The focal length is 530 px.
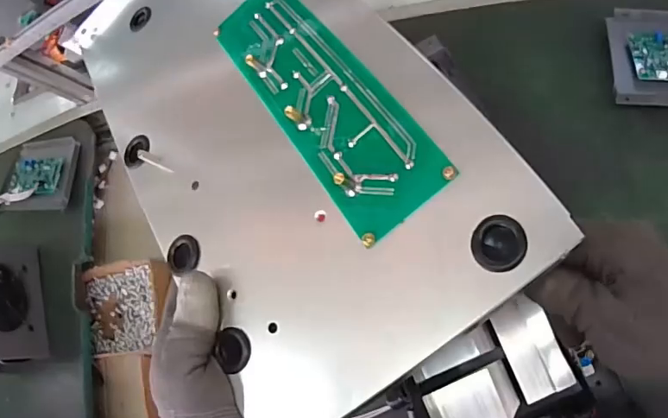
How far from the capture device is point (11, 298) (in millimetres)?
776

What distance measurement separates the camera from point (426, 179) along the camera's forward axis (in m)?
0.260

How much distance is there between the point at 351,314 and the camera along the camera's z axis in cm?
78.7

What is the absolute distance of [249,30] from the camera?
352mm

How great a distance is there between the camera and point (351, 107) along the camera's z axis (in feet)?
0.960

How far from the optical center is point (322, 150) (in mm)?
294

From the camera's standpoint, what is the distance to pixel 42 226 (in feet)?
3.032

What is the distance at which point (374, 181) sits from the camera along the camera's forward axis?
0.902 feet

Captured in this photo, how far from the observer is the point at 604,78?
555 mm
